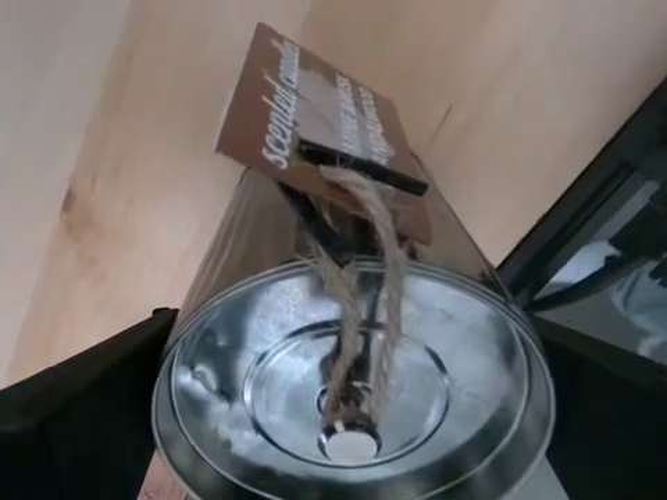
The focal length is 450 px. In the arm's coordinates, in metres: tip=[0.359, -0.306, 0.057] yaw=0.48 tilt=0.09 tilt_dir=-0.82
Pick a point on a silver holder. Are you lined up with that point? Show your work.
Silver holder: pixel (348, 375)
Spot straight below the gripper: (345, 332)
Offset right in the image ≈ -0.002 m
Offset up in the image ≈ 0.009 m (measured parallel to the ground, though from here the point appears below the landing spot)
Image right, in the arm's axes = (cos(yaw), sin(yaw)) = (cos(0.48), sin(0.48)) = (0.887, 0.462)
Image up, in the arm's axes = (-sin(yaw), cos(yaw)) = (-0.462, 0.887)
Move = offset right × image right + offset up × image up = -0.002 × (0.887, 0.462) + 0.009 × (-0.462, 0.887) = (-0.006, 0.007) m
New position = tip + move = (0.359, -0.306) + (-0.006, 0.007) = (0.353, -0.299) m
Length of the move = √((-0.006)² + 0.007²) = 0.009 m
Lined up (within 0.02 m)? 0.009 < 0.02, so yes
